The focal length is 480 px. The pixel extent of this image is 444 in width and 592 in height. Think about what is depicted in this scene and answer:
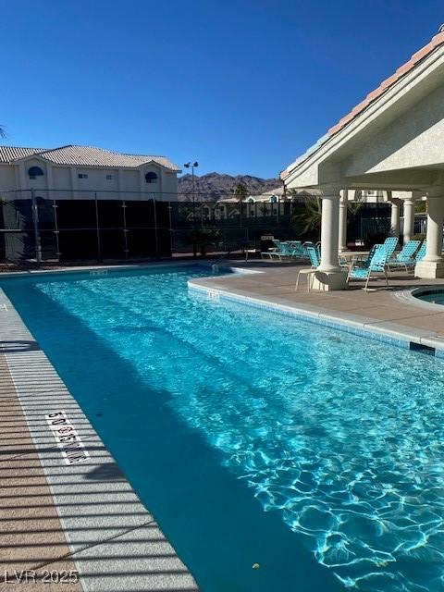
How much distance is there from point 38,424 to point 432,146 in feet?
24.4

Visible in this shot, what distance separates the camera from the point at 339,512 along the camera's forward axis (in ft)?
10.5

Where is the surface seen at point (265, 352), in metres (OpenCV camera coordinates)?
(0.64, 0.83, 6.98)

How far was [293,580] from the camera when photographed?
2.63 m

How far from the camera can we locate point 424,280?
12031mm

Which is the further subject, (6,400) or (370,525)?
(6,400)

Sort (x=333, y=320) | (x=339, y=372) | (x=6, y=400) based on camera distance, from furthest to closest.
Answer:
(x=333, y=320) > (x=339, y=372) > (x=6, y=400)

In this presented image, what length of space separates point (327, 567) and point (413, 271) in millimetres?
12631

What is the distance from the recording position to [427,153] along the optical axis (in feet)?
26.7

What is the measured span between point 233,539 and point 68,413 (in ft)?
5.84

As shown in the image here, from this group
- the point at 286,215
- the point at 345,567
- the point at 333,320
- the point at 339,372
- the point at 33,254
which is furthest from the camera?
the point at 286,215

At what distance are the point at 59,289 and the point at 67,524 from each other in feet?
41.2

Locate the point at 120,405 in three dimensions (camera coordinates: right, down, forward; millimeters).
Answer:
(-1081, 1170, 5133)

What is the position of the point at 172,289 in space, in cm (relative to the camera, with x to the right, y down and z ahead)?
(-142, -20, 1381)

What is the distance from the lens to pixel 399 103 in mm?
8328

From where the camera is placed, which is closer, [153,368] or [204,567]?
[204,567]

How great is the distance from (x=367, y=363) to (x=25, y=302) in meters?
8.96

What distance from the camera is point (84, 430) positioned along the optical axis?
3.69 meters

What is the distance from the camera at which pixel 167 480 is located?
12.0ft

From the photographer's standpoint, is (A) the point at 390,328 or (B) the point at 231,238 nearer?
(A) the point at 390,328

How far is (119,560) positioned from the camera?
2242mm

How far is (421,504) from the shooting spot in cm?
328

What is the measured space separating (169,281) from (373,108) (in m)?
8.67
